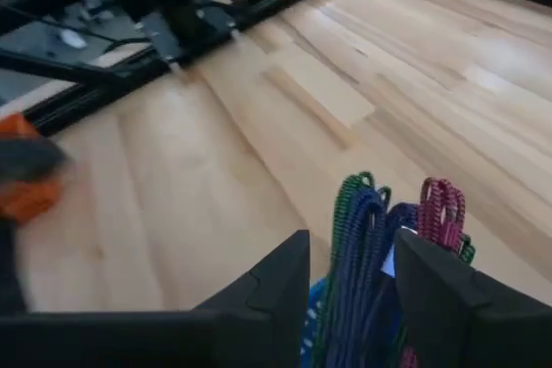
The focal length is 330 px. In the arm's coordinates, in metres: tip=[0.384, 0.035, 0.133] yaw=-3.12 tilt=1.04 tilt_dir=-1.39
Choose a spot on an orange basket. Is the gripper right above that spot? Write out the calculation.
Orange basket: pixel (30, 198)
Where the gripper would land: (384, 316)
Error right in the image ≈ -0.378 m
Error up in the image ≈ 0.159 m
Image right, in the arm's axes = (cos(yaw), sin(yaw)) = (cos(-3.12), sin(-3.12)) = (-1.000, -0.022)
Image up, in the arm's axes = (-sin(yaw), cos(yaw)) = (0.022, -1.000)
Move = error right * image right + error up * image up = -0.378 * (-1.000, -0.022) + 0.159 * (0.022, -1.000) = (0.381, -0.151) m
Target = tip + move = (0.384, 0.035) + (0.381, -0.151) = (0.765, -0.116) m
Length of the move = sqrt(0.381^2 + (-0.151)^2) = 0.410 m
Lined up (within 0.02 m)? 0.410 >= 0.02, so no
